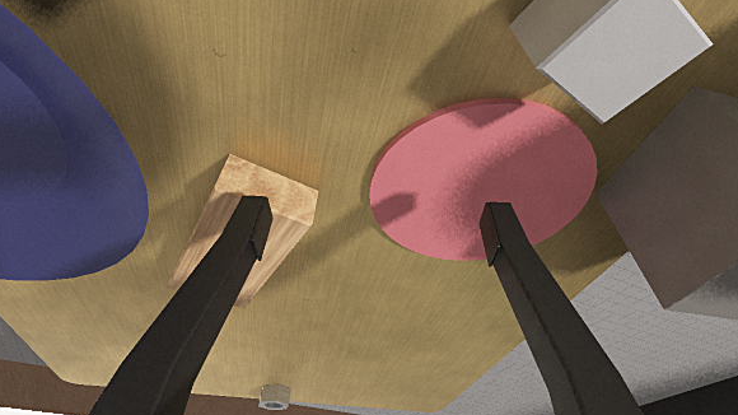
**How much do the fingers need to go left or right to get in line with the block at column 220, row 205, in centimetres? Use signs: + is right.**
-6.1

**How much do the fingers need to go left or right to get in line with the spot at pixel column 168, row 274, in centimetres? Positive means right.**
-12.3

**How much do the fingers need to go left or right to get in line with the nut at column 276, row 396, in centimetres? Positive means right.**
-9.2

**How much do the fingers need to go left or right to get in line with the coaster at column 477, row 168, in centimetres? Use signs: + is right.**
4.1

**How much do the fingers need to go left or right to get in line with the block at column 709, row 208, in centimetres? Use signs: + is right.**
10.7

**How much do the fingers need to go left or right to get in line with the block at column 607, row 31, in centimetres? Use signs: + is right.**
5.6

